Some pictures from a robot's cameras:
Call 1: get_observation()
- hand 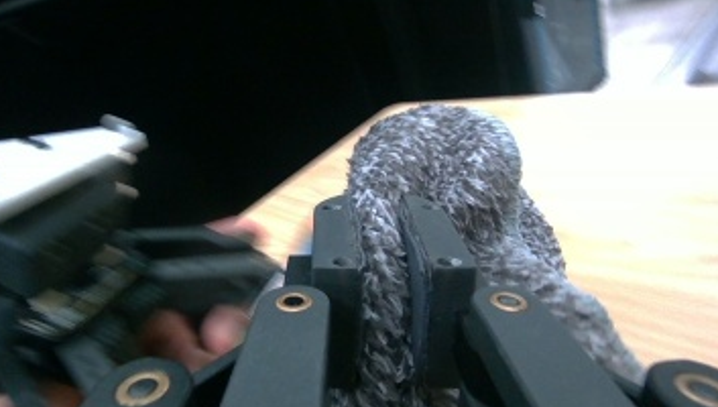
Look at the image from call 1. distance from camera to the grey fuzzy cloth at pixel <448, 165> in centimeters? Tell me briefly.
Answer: Roughly 14.1 centimetres from the viewpoint.
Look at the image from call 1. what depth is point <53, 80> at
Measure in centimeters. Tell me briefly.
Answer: 85.5 centimetres or so.
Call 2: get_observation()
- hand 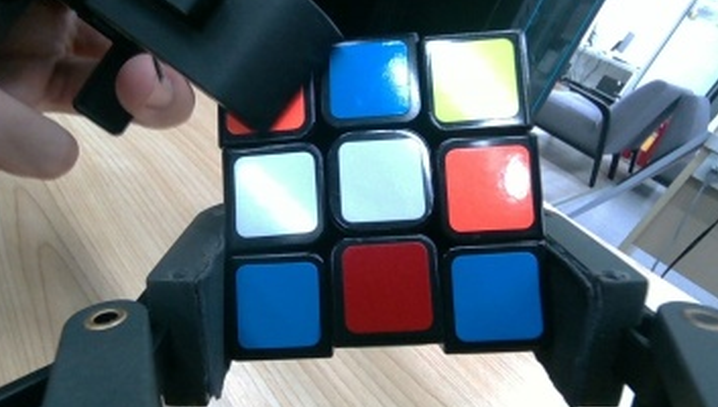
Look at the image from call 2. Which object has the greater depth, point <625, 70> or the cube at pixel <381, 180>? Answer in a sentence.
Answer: The more distant is point <625, 70>.
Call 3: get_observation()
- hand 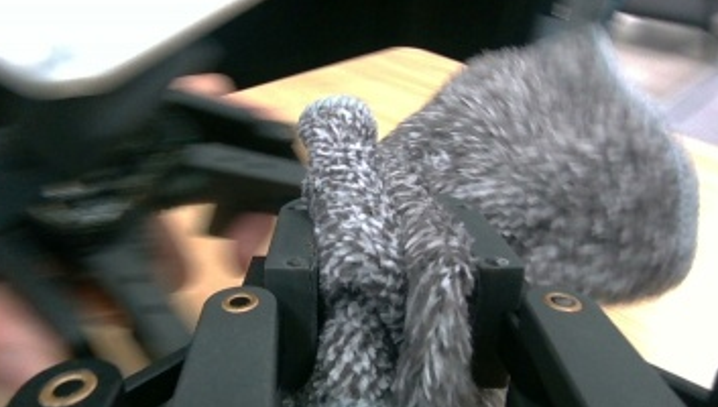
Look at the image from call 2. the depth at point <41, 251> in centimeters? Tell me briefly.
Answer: Approximately 20.2 centimetres.
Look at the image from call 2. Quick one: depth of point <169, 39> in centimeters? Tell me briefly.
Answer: Maybe 7.2 centimetres.
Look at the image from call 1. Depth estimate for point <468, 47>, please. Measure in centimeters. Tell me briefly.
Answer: 141.6 centimetres from the camera.
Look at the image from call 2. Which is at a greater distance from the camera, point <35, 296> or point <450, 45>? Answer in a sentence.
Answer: It would be point <35, 296>.
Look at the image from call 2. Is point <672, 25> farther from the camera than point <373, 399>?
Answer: yes
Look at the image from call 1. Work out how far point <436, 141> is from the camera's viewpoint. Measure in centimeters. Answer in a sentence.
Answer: It's about 15.5 centimetres away.
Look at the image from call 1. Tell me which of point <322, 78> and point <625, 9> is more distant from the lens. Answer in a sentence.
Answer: The more distant is point <625, 9>.
